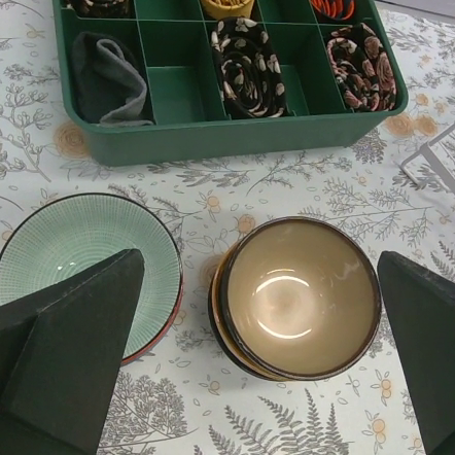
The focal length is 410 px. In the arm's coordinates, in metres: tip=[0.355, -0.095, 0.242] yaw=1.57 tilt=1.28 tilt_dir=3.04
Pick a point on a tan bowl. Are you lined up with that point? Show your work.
Tan bowl: pixel (300, 300)
Where the gripper would land, going straight down: (182, 325)
Offset right in the image ≈ 0.084 m
Offset up in the image ≈ 0.017 m
Image right, in the arm's axes = (cos(yaw), sin(yaw)) = (cos(1.57), sin(1.57)) = (0.001, 1.000)
Image up, in the arm's axes = (-sin(yaw), cos(yaw)) = (-1.000, 0.001)
Move = offset right × image right + offset up × image up = 0.084 × (0.001, 1.000) + 0.017 × (-1.000, 0.001) = (-0.017, 0.084) m
Target = tip + move = (0.355, -0.095) + (-0.017, 0.084) = (0.338, -0.011) m
Length of the move = √((-0.017)² + 0.084²) = 0.086 m
Lined up (within 0.02 m)? 0.086 ≥ 0.02, so no
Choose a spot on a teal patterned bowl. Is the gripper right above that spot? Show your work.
Teal patterned bowl: pixel (78, 231)
Where the gripper would land, going straight down: (182, 325)
Offset right in the image ≈ -0.085 m
Offset up in the image ≈ 0.055 m
Image right, in the arm's axes = (cos(yaw), sin(yaw)) = (cos(1.57), sin(1.57)) = (0.001, 1.000)
Image up, in the arm's axes = (-sin(yaw), cos(yaw)) = (-1.000, 0.001)
Move = offset right × image right + offset up × image up = -0.085 × (0.001, 1.000) + 0.055 × (-1.000, 0.001) = (-0.055, -0.085) m
Target = tip + move = (0.355, -0.095) + (-0.055, -0.085) = (0.300, -0.180) m
Length of the move = √((-0.055)² + (-0.085)²) = 0.101 m
Lined up (within 0.02 m)? 0.101 ≥ 0.02, so no
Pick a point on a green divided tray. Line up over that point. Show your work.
Green divided tray: pixel (167, 32)
Where the gripper would land, going straight down: (182, 325)
Offset right in the image ≈ -0.043 m
Offset up in the image ≈ 0.254 m
Image right, in the arm's axes = (cos(yaw), sin(yaw)) = (cos(1.57), sin(1.57)) = (0.001, 1.000)
Image up, in the arm's axes = (-sin(yaw), cos(yaw)) = (-1.000, 0.001)
Move = offset right × image right + offset up × image up = -0.043 × (0.001, 1.000) + 0.254 × (-1.000, 0.001) = (-0.254, -0.043) m
Target = tip + move = (0.355, -0.095) + (-0.254, -0.043) = (0.101, -0.138) m
Length of the move = √((-0.254)² + (-0.043)²) = 0.258 m
Lined up to begin with (within 0.02 m)? 0.258 ≥ 0.02, so no
